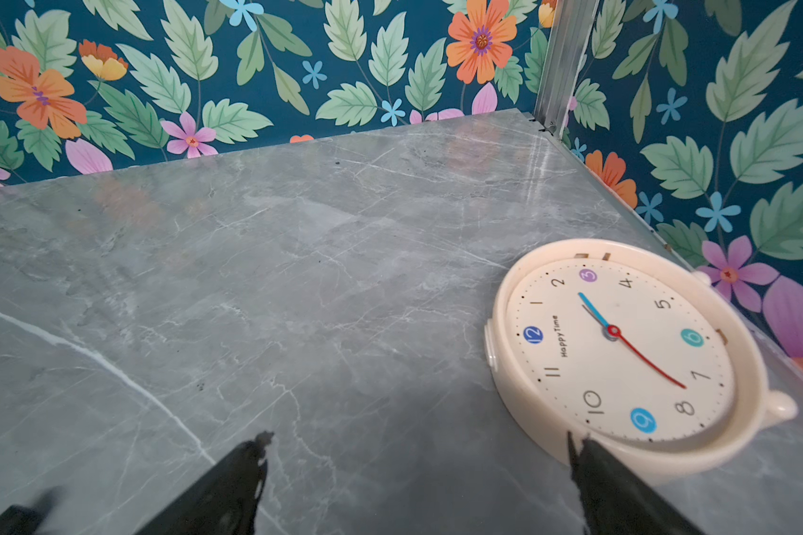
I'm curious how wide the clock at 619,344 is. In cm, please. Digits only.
12.4

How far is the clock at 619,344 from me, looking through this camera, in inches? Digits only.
6.5

